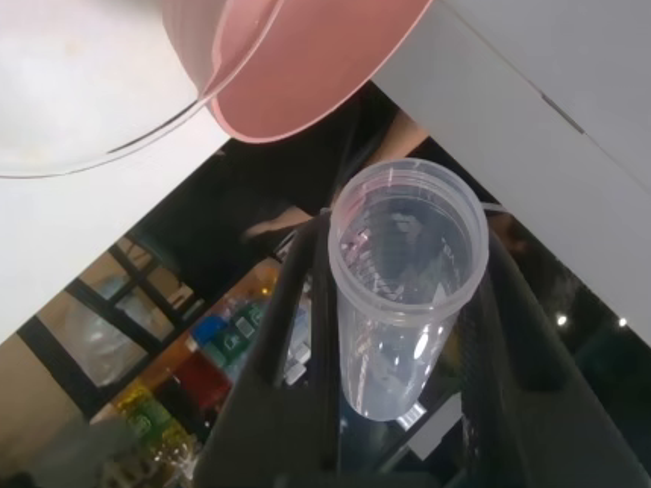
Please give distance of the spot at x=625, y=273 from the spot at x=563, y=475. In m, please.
0.53m
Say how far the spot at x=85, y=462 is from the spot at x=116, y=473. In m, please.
0.29m
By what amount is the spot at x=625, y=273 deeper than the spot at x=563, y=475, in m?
0.44m
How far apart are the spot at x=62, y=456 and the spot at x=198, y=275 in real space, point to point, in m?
2.75m
